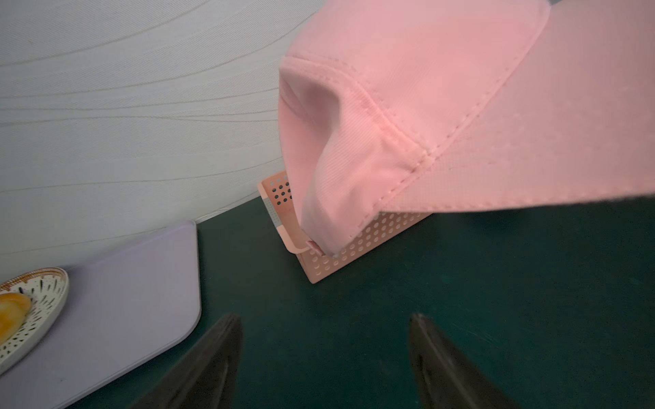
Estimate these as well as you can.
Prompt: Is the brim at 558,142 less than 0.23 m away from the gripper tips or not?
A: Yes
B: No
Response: A

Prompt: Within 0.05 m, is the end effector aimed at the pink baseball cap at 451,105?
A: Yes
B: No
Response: B

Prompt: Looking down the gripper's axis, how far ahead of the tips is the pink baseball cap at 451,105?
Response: 0.027 m

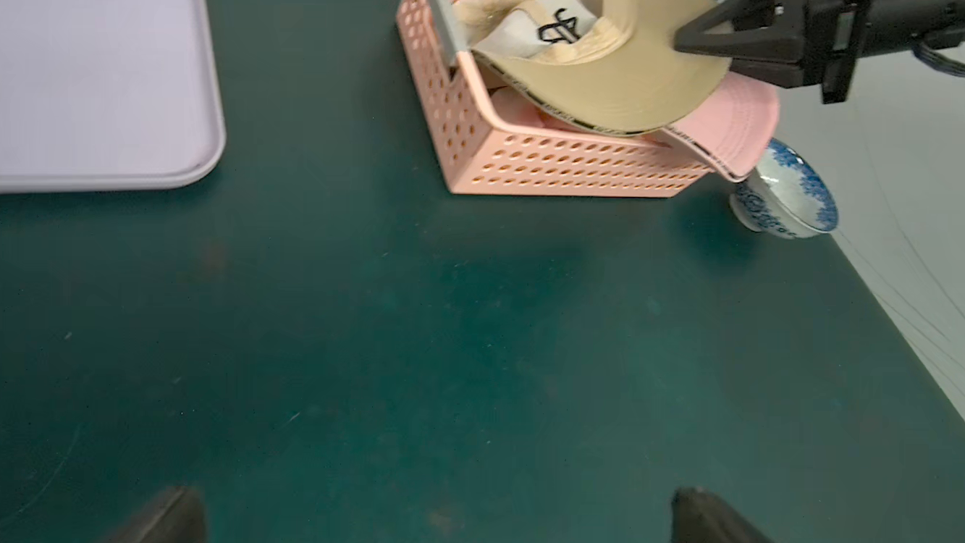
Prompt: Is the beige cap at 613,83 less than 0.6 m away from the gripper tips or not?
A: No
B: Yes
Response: B

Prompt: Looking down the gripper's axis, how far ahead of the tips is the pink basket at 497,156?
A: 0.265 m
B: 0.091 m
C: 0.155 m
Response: A

